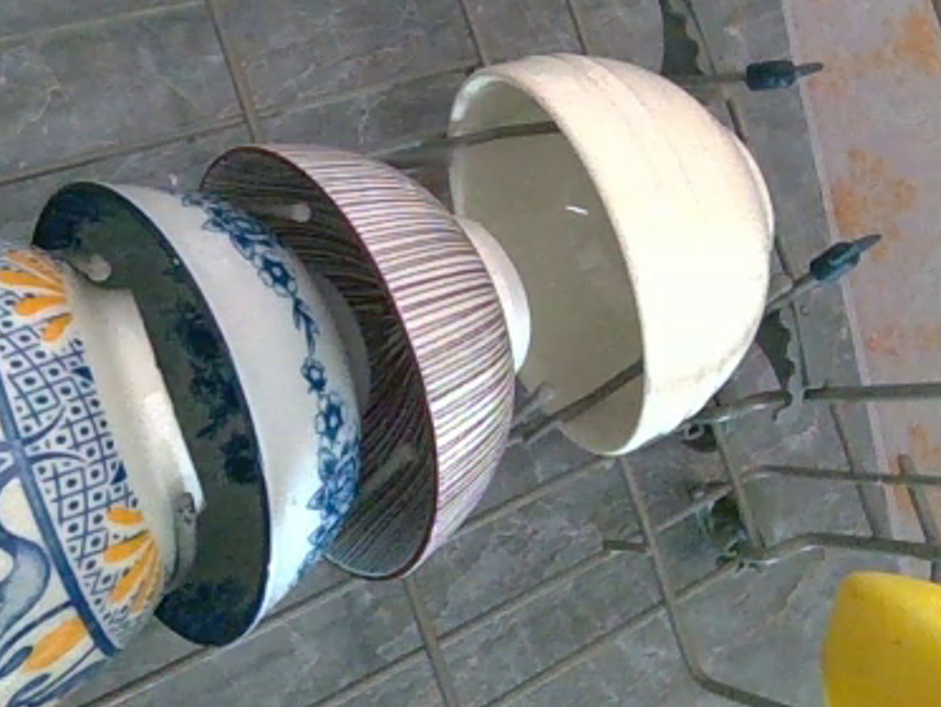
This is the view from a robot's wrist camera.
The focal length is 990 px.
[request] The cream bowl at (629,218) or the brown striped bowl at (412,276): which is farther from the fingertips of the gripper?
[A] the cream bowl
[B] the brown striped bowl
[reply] [A] the cream bowl
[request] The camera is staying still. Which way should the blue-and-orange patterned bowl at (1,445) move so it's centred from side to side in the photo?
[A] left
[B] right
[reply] [B] right
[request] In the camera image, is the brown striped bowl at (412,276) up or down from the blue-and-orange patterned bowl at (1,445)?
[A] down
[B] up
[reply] [B] up
